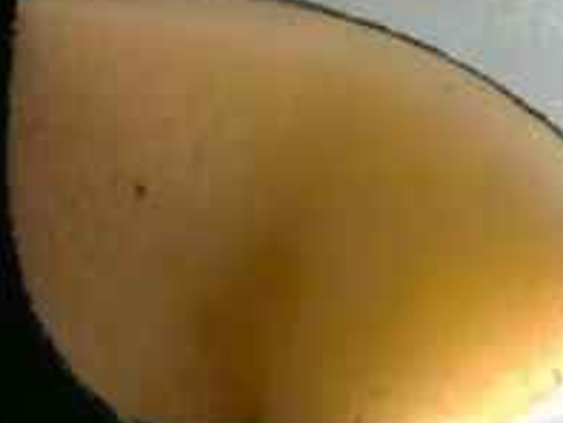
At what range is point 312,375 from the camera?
0.076 m

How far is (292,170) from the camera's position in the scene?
7.3 cm

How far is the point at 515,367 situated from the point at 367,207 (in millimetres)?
18

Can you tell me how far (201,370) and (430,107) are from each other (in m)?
0.028

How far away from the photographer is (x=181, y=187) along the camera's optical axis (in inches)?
2.85

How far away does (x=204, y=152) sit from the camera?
0.237 feet

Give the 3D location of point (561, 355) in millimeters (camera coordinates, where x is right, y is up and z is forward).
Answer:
(23, -12, 77)

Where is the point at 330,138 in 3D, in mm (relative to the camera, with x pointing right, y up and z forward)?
(4, 6, 73)

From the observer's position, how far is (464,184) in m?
0.075

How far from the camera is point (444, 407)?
0.077m

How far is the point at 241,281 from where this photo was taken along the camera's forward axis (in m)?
0.074

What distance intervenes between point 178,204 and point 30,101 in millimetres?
14

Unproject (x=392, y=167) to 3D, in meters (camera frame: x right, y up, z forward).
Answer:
(0.009, 0.004, 0.073)

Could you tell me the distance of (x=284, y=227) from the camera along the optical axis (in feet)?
0.240

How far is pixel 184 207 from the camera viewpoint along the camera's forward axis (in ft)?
0.239
